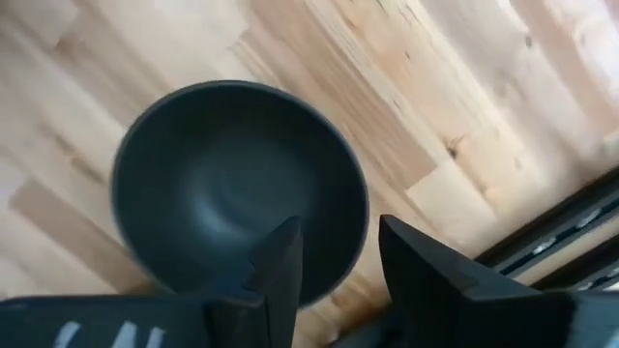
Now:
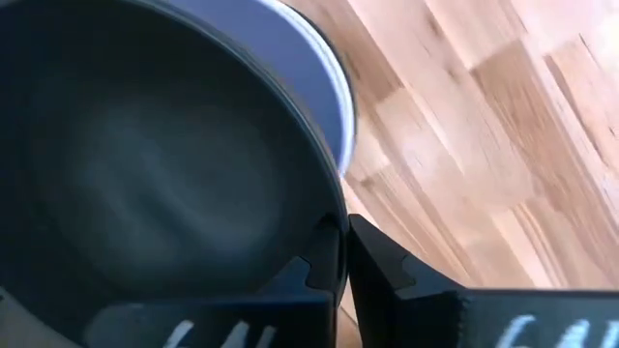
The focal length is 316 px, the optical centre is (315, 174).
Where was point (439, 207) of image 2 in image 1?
[154, 64]
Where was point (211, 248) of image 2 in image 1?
out of view
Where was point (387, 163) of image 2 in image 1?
[77, 15]
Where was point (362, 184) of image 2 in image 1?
[59, 50]
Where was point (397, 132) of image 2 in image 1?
out of view
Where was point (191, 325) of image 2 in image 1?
on the gripper
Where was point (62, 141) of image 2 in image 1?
out of view
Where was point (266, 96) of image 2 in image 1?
moved
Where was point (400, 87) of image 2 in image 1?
out of view
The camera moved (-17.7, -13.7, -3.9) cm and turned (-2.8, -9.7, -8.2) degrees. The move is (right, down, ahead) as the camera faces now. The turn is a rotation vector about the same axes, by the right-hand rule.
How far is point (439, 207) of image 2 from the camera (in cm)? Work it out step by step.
In image 1: (154, 64)
Lens distortion: small
Corrected for the turn = (154, 64) rotated by (2.8, 9.7, 8.2) degrees = (231, 37)
Disparity in x = 231 - 439 = -208 px
Pixels from centre = 231 - 315 = -84 px
Depth = (focal length × move right - pixels from centre × move ahead) / disparity = (316 × (-17.7) - (-84) × (-3.9)) / (-208) = (-5593.2 - 327.6) / (-208) = -5920.8 / (-208) = 28.5 cm
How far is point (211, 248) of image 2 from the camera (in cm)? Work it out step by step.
In image 1: out of view, so can't triangulate
Depth ≈ 14.9 cm
